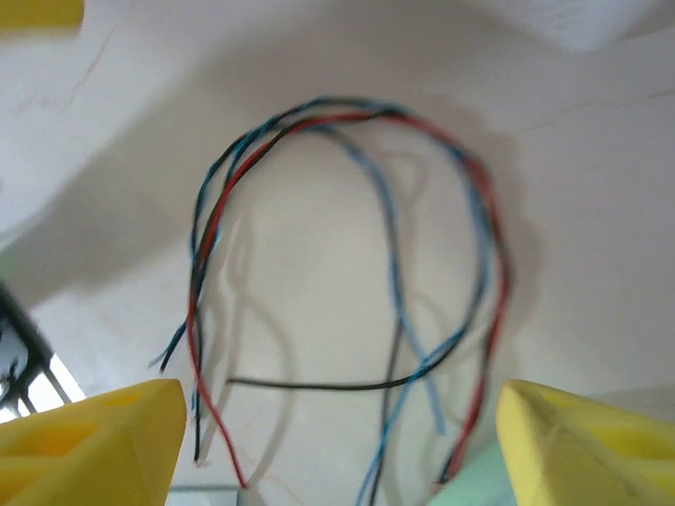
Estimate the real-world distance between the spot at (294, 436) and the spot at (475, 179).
0.192 m
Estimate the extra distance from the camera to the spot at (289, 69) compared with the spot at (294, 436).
0.048 m
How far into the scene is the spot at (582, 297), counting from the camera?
0.221 m
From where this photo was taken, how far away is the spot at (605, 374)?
0.211 m
